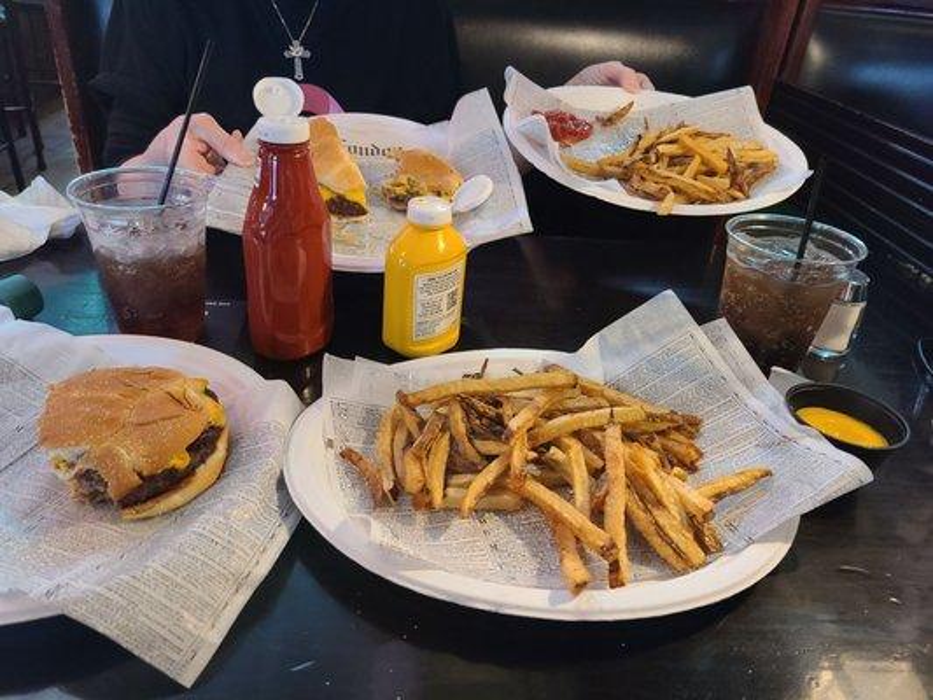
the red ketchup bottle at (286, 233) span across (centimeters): 6
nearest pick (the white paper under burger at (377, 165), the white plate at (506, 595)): white plate
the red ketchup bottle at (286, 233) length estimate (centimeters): 19
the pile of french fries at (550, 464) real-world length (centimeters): 26
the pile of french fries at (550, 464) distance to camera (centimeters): 62
